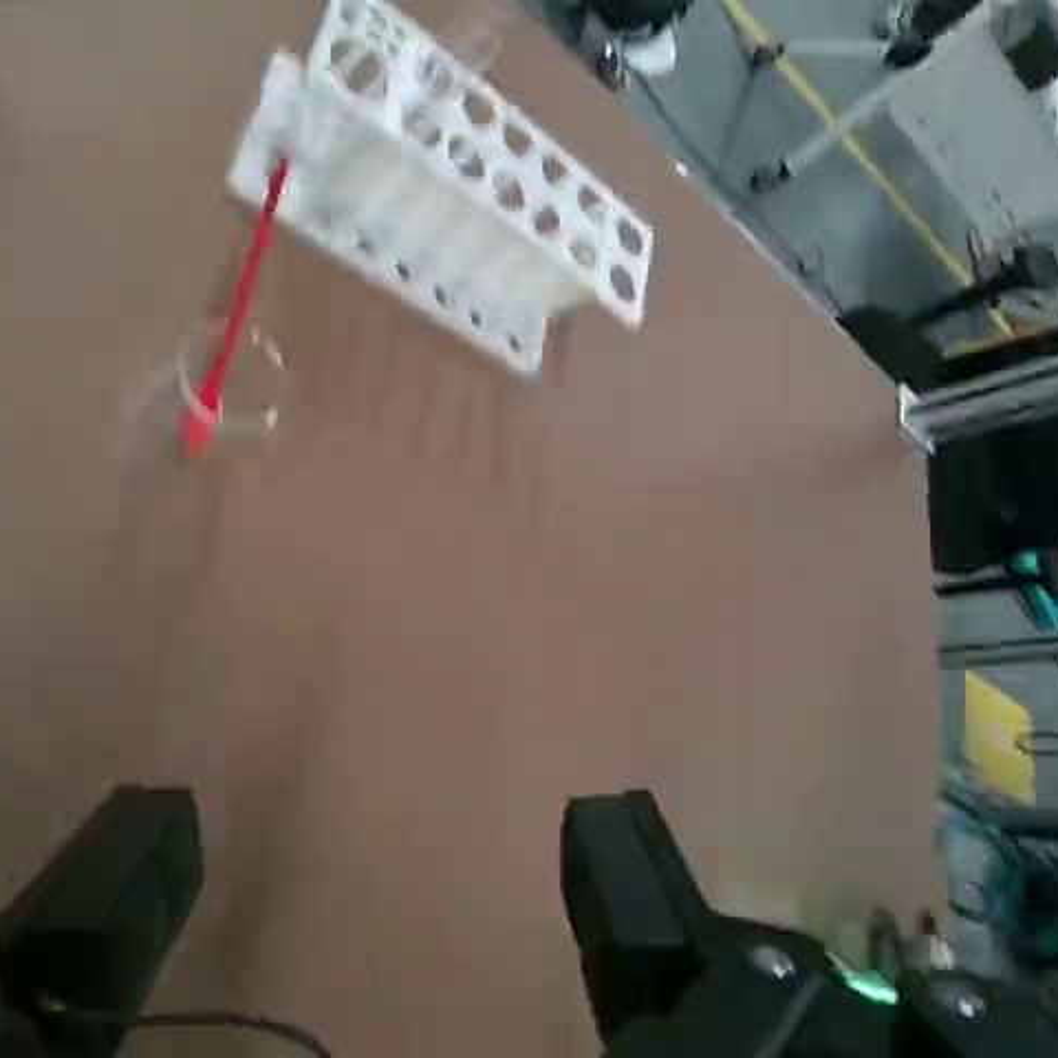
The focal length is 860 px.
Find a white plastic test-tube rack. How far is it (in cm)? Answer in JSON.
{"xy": [428, 186], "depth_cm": 42.4}
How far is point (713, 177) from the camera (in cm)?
223.4
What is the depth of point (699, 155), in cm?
221.8
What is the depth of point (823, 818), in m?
0.671
